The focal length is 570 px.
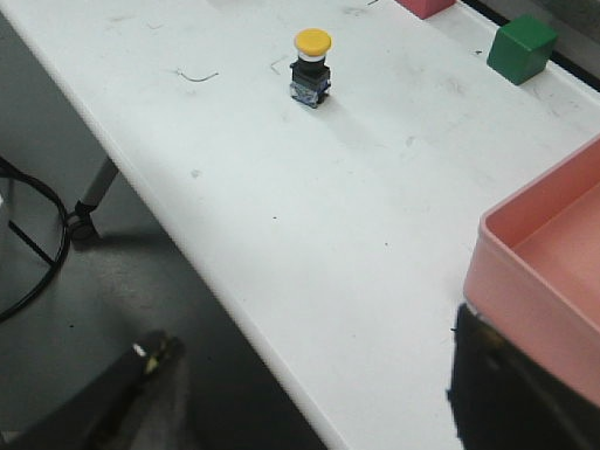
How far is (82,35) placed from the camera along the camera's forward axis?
68.0 cm

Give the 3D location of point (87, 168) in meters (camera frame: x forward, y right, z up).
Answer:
(1.564, -0.574, 0.152)

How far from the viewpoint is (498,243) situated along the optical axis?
16.07 inches

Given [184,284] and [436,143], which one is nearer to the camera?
[436,143]

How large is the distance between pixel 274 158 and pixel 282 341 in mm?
198

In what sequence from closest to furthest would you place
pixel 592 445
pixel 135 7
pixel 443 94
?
pixel 592 445 < pixel 443 94 < pixel 135 7

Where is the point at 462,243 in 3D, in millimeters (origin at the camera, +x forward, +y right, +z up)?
(527, 149, -17)

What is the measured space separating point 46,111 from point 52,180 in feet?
0.876

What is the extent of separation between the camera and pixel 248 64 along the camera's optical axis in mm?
662

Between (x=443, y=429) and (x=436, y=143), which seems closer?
(x=443, y=429)

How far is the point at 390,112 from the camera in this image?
62.3 centimetres

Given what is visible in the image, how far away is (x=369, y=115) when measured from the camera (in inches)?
24.42

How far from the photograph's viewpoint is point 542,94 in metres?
0.642

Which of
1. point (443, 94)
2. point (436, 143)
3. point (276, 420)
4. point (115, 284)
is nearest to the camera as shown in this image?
point (436, 143)

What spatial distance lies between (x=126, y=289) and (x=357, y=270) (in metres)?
0.956

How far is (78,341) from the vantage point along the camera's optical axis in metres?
1.271

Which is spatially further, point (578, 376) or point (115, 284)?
point (115, 284)

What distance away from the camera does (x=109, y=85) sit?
634 mm

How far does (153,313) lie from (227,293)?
0.870 meters

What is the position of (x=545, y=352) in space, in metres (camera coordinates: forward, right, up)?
(0.436, 0.184, -0.096)

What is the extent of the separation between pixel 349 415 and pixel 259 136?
0.296m

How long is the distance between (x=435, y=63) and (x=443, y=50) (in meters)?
0.027

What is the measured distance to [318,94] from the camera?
611mm
